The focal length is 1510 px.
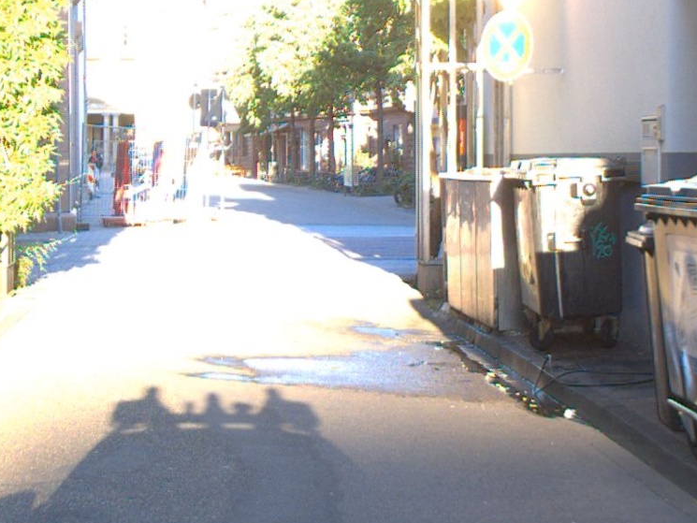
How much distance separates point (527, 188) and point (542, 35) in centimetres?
198

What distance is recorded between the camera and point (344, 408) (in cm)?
945

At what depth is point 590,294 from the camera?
1132cm

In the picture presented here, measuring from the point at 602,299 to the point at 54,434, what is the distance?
473 centimetres

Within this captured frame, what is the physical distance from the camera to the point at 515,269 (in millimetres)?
12428

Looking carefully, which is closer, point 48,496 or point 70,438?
point 48,496

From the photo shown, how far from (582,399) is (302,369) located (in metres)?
2.33

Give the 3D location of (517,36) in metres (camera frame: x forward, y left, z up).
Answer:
(13.67, -1.52, 1.93)

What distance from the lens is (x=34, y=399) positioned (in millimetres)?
9186

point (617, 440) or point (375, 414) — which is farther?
point (375, 414)

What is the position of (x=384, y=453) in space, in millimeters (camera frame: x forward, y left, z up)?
(8069, -186, -961)

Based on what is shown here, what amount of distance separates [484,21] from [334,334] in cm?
412

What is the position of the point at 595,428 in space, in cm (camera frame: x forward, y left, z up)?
(907, -144, -92)

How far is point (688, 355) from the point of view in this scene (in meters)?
7.33

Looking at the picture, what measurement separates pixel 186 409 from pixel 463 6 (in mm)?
7995

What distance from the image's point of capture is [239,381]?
34.3ft

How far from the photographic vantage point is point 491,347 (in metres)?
12.3

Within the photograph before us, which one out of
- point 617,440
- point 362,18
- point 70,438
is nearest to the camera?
point 70,438

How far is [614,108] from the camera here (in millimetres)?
12188

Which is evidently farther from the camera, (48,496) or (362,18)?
(362,18)

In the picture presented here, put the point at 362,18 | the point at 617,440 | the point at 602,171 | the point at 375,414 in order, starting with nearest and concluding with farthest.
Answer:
the point at 617,440, the point at 375,414, the point at 602,171, the point at 362,18

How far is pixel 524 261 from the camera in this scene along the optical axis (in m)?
12.4

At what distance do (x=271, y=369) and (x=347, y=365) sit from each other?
64 centimetres
